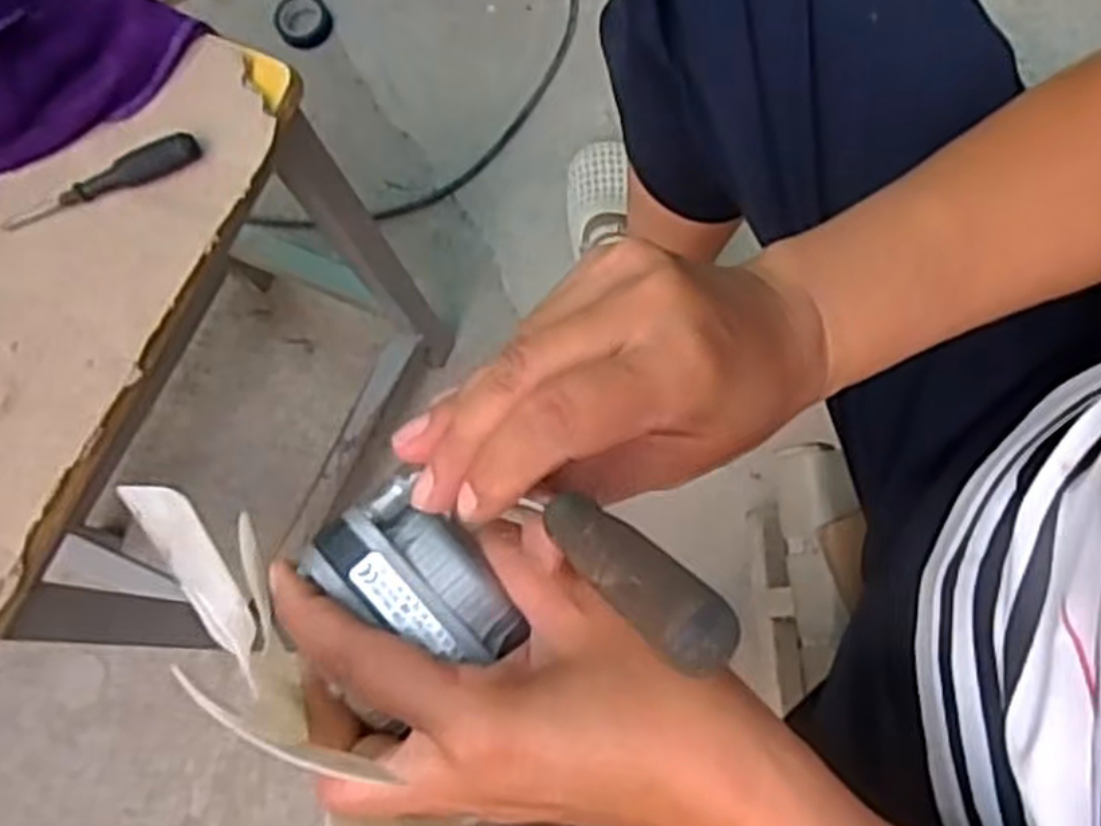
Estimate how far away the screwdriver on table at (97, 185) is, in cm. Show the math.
Edge pixels: (4, 226), (203, 145)
True span ≈ 10.8 cm
Span in pixels = √((203 − 4)² + (226 − 145)²) = 215 px
Focal length ≈ 1010 px
Distance from the camera = focal length × true span / span in pixels = 1010 × 10.8 / 215 = 50.7 cm
